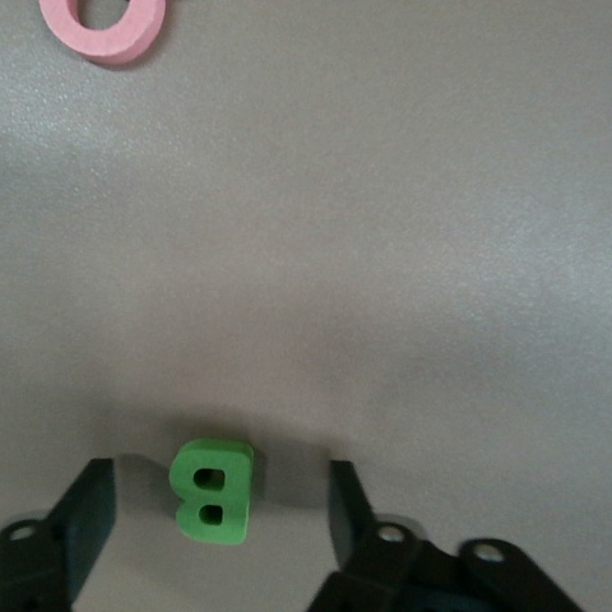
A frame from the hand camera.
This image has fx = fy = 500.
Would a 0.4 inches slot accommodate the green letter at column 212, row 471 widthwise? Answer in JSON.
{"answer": false}

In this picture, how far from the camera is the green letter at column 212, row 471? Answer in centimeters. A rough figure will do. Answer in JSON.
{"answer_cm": 16}

